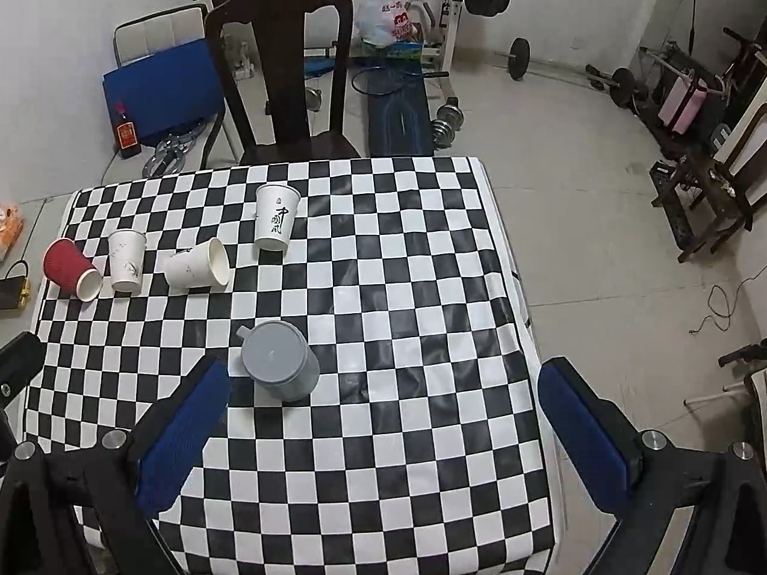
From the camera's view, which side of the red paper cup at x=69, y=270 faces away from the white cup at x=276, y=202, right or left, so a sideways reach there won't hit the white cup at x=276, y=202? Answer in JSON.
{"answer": "left"}
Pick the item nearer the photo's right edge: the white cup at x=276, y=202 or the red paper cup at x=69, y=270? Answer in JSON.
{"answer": "the white cup"}
